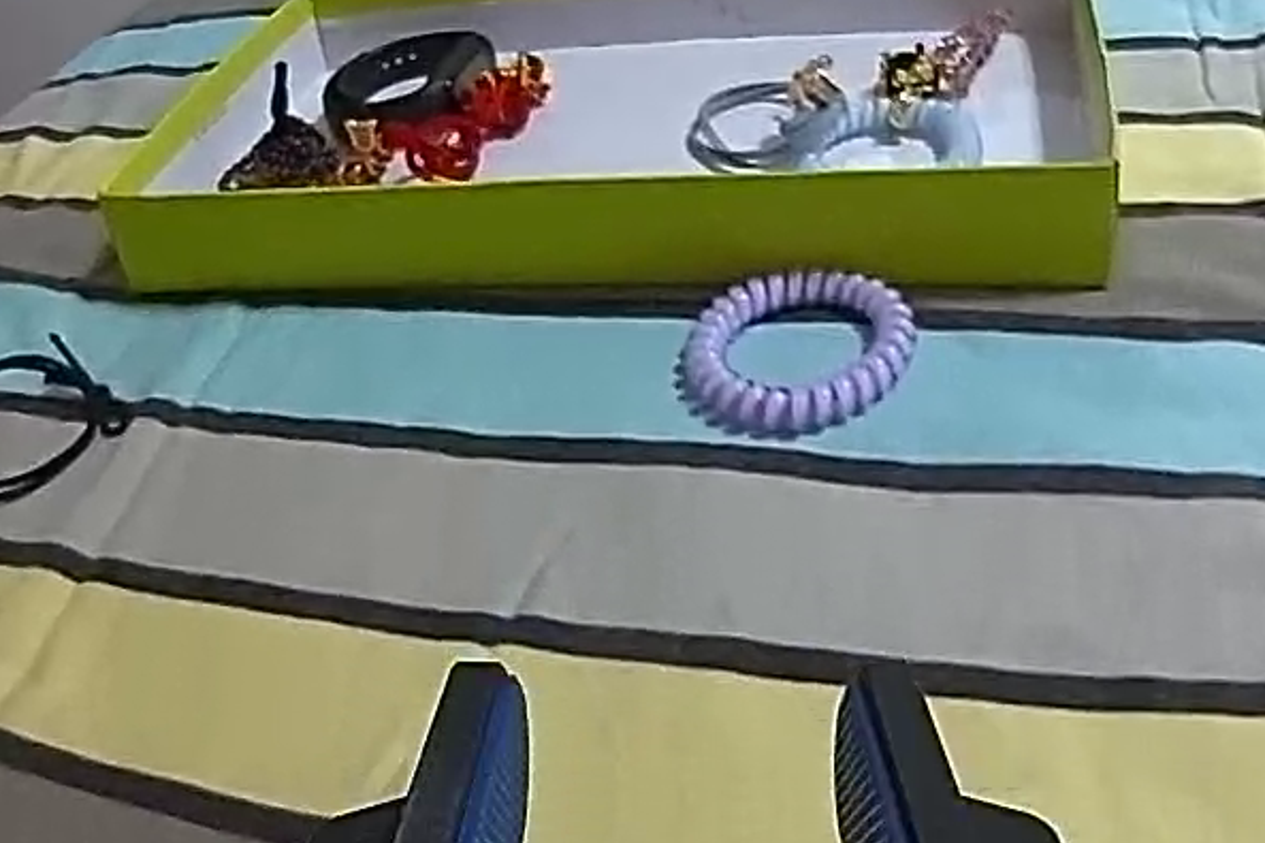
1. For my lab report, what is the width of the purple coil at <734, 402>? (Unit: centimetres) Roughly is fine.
Around 5 centimeters across.
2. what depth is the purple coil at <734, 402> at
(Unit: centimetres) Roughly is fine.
Maybe 28 centimeters.
